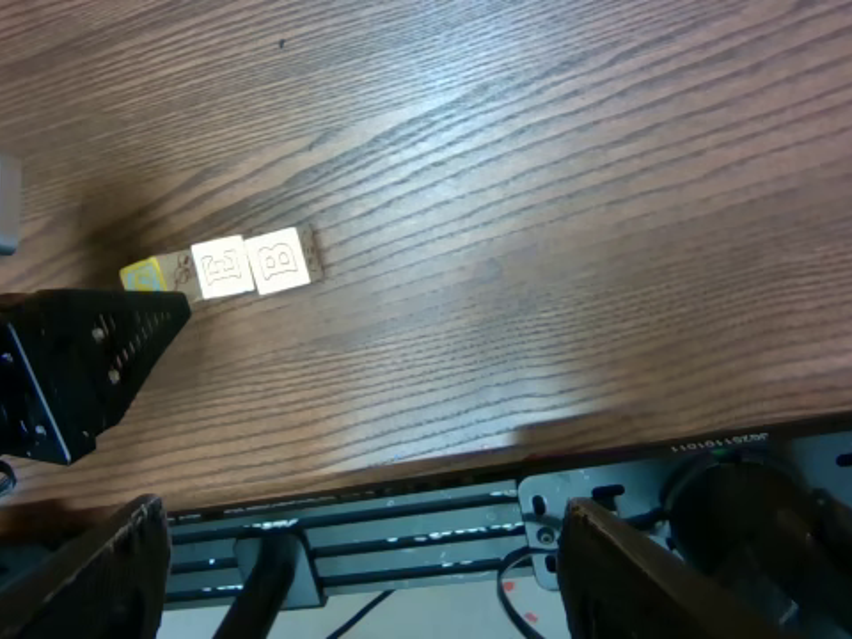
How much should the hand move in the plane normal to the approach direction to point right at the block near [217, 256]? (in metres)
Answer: Shift 0.08 m to the left and 0.03 m down.
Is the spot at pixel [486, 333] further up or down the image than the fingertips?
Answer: In the image, the spot at pixel [486, 333] appears further up.
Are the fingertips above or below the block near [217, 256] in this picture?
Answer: The fingertips appear below the block near [217, 256] in the picture.
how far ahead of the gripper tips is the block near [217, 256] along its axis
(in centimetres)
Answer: Close to 22 cm.
